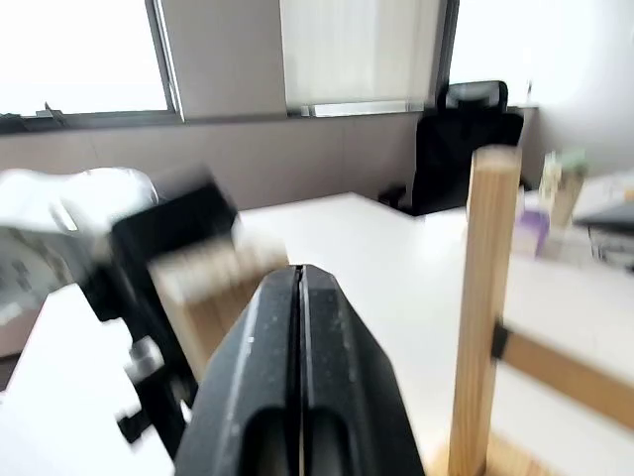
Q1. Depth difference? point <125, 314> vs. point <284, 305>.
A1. 7.6 centimetres

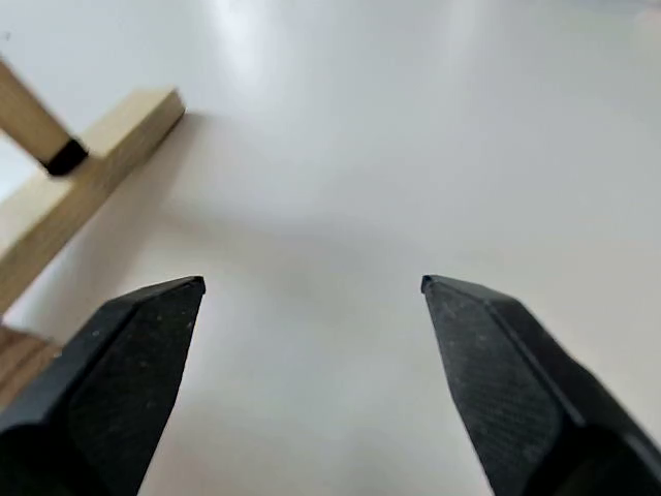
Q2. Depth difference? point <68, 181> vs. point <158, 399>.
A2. 9.9 centimetres

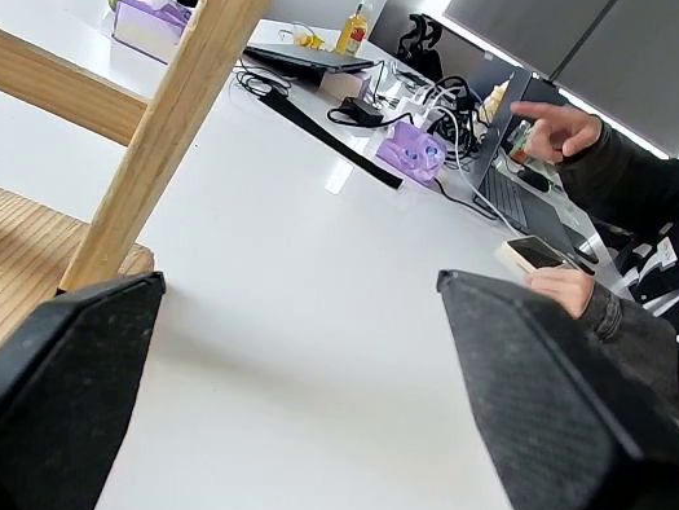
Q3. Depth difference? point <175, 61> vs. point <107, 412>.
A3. 7.4 centimetres

